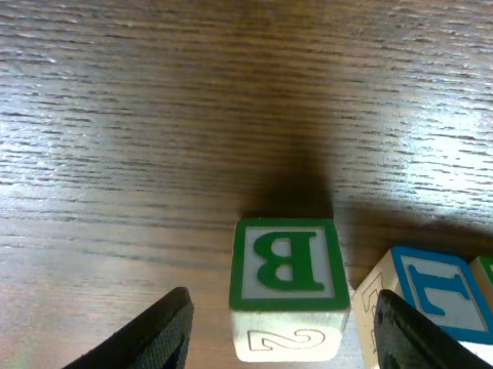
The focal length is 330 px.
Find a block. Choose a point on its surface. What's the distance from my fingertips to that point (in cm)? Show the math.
Where the fingertips would meet: at (280, 305), depth ≈ 9.5 cm
Block: at (290, 301), depth ≈ 7.9 cm
Ahead = object depth - fingertip depth = 7.9 - 9.5 = -1.6 cm
Right of the fingertips ≈ 0.2 cm
Down from the fingertips ≈ -0.7 cm
Straight-line distance = √(ahead² + right² + down²) = √((-1.6)² + 0.2² + (-0.7)²) = 1.8 cm
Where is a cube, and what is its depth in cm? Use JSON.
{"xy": [429, 277], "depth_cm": 10.3}
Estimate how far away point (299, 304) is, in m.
0.079
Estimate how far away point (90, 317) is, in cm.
13.9
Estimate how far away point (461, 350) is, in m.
0.061
